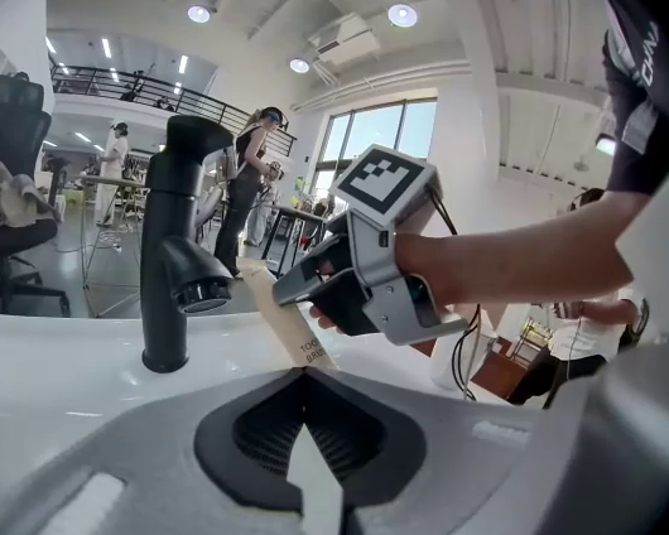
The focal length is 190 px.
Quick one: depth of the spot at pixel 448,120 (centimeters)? Roughly 303.9 centimeters.
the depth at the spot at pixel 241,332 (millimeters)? It's roughly 207 millimeters from the lens.
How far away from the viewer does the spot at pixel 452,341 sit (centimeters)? 23.7 centimeters or so.
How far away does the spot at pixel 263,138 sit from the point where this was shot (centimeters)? 139.8 centimeters.
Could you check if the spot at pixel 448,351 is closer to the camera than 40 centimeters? yes
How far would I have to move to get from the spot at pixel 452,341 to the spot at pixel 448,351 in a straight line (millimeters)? About 16 millimeters apart.
